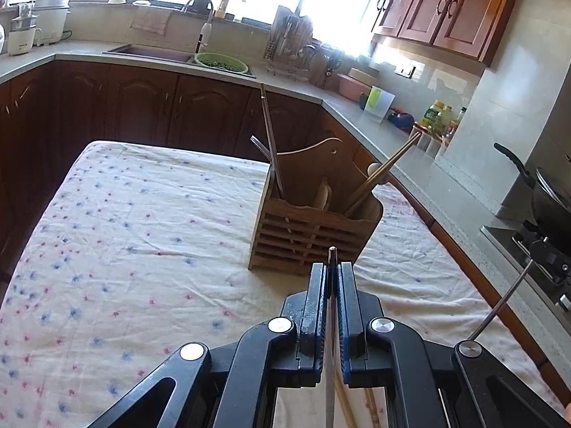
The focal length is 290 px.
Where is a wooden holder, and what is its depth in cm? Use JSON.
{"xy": [294, 236], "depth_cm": 35.0}
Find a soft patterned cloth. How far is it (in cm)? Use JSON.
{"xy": [133, 265], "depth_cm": 28.3}
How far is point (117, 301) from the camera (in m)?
0.233
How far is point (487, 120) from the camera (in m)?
0.894
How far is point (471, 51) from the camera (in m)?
0.898
